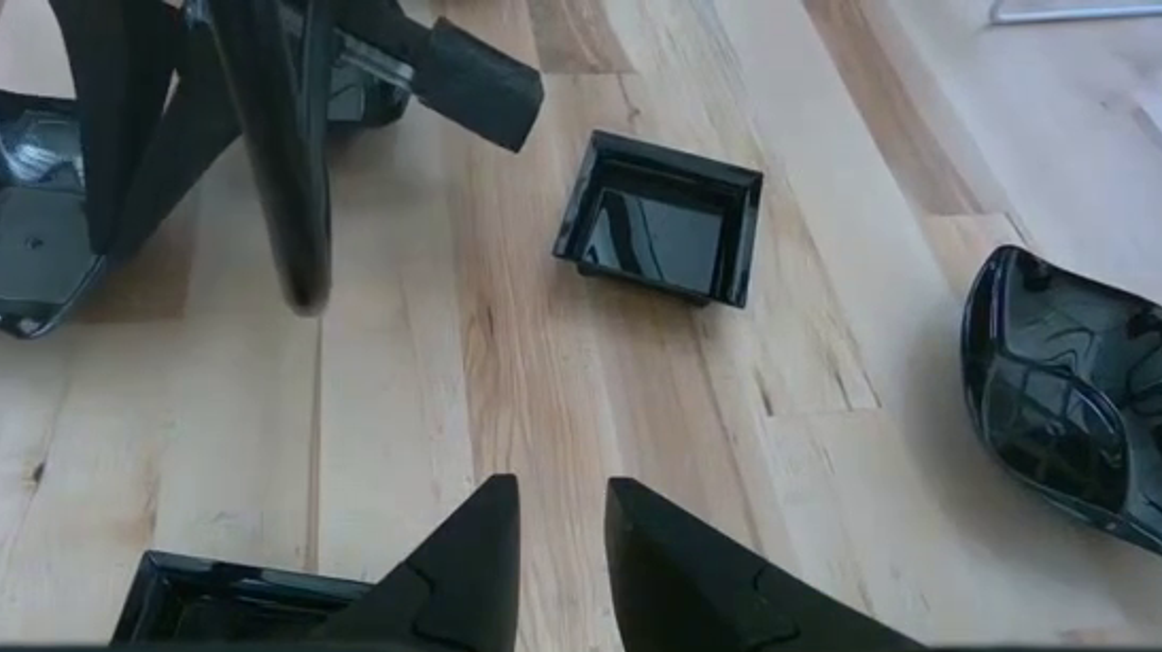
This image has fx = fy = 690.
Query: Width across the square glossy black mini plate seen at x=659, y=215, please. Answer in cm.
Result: about 6.3 cm
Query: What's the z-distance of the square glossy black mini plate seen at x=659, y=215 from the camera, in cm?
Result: about 24.5 cm
